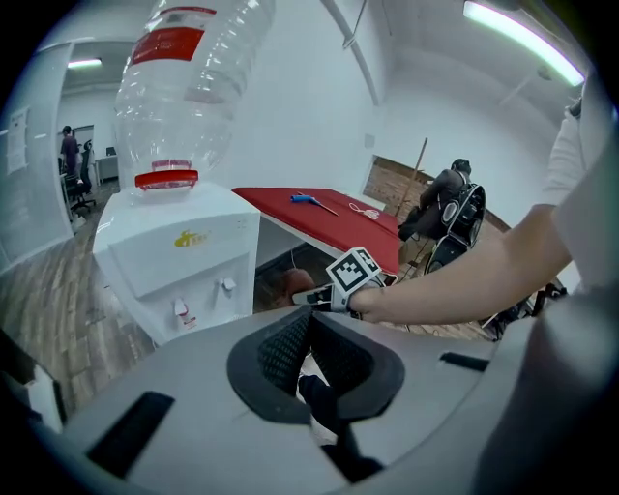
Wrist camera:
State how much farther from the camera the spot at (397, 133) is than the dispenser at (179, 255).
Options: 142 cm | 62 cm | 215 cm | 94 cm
142 cm
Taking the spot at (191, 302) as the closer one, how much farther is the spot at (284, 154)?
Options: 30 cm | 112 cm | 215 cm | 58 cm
58 cm
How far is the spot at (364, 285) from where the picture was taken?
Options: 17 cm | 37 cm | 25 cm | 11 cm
25 cm
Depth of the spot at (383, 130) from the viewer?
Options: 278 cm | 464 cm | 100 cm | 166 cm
166 cm
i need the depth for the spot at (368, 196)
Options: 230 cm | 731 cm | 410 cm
230 cm
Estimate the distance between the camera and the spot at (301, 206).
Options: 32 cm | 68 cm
68 cm
